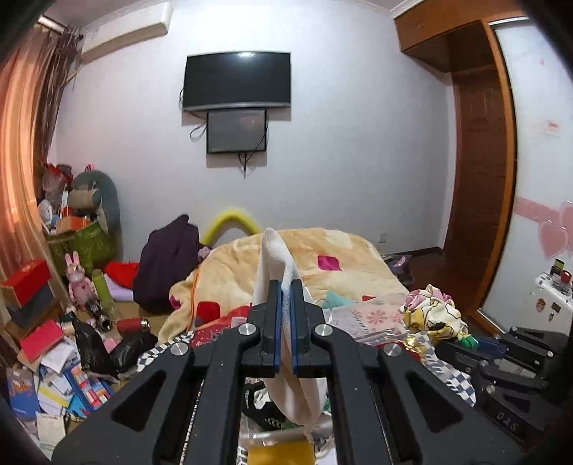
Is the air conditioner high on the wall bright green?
No, it's white.
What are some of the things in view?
Wall-mounted screens, air conditioner, curtain, bed with blanket, door, black gripper, cluttered items.
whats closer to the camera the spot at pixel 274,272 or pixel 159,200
the spot at pixel 274,272
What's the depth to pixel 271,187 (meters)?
1.53 m
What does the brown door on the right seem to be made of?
Wood.
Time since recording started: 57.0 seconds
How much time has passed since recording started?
57.0 seconds.
